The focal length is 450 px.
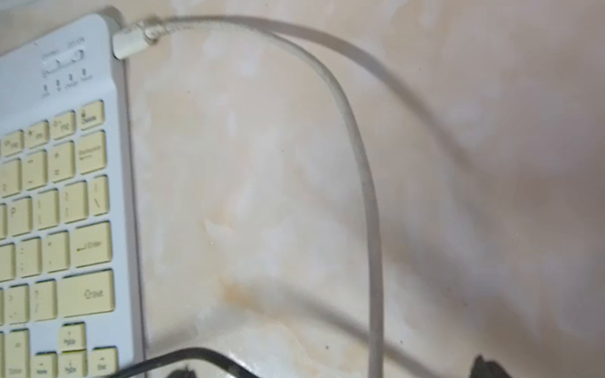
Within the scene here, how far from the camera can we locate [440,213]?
5.39 inches

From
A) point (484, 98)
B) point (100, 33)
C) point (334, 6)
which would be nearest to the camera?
point (484, 98)

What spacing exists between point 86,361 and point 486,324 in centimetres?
15.6

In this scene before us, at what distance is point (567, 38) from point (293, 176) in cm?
9.4

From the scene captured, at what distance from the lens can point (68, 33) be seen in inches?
8.28

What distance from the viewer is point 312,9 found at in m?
0.158

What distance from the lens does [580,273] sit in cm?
12.0

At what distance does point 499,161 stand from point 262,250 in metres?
0.084

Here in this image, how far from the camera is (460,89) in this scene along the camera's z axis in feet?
0.441

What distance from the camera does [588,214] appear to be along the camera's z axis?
11.9cm

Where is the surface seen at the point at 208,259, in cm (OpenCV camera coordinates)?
(-3.5, 2.3, 17.5)

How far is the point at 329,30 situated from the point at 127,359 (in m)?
0.140

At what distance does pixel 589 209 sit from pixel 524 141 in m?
0.024

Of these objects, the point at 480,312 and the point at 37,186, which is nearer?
the point at 480,312

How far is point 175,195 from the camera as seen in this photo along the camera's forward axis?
183mm

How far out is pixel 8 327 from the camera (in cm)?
21.9

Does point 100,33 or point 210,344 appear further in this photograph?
point 100,33

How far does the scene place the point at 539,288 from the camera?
0.125 m

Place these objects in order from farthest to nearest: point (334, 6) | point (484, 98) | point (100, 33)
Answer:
point (100, 33), point (334, 6), point (484, 98)

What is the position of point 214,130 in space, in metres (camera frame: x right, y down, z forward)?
(-0.033, -0.022, 0.175)

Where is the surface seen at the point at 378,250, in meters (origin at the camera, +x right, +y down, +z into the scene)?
(0.025, 0.017, 0.145)

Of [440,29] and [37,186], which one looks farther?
[37,186]

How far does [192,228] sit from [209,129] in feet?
0.119
